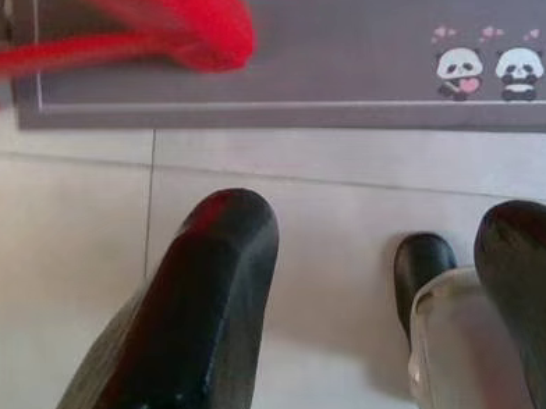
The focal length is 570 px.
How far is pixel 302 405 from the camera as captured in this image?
0.651m

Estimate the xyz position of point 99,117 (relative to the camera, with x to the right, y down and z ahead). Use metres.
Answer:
(-0.189, -0.097, 0.653)

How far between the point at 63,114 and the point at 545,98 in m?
0.529

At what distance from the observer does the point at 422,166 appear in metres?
0.607

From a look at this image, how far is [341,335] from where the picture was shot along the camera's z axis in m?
0.637

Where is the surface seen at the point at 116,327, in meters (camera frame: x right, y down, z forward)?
(-0.021, 0.017, 0.083)

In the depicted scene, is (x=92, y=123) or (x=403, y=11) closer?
(x=403, y=11)

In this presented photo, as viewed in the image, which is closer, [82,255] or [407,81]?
[407,81]

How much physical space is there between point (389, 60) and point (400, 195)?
5.80 inches

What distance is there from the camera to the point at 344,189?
0.622m

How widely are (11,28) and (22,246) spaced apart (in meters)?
0.244

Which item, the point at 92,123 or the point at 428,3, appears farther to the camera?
the point at 92,123

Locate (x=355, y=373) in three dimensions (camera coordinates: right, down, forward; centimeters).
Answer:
(9.4, 19.0, 63.9)

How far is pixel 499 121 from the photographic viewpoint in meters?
0.588

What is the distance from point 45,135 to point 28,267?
0.502 ft

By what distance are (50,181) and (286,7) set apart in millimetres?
328

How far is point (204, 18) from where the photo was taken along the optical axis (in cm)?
47.3

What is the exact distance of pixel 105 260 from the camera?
67.4 cm

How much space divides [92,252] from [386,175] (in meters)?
0.343

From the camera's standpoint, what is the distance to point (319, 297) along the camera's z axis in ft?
2.090

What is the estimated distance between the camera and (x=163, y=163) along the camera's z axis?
2.136 ft
